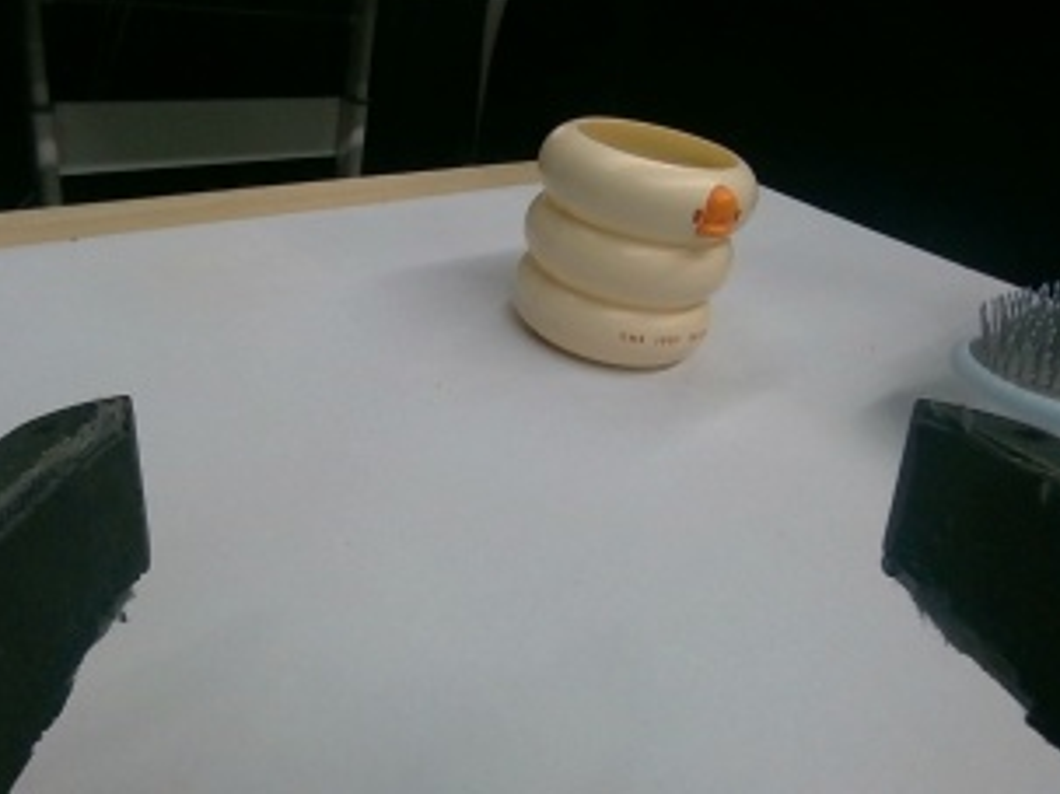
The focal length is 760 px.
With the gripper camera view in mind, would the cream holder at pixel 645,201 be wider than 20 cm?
No.
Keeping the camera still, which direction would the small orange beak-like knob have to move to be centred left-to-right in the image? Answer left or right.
left
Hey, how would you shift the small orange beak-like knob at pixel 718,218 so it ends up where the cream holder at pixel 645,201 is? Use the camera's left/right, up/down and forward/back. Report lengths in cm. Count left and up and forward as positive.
[+3.2, +0.7, +0.0]
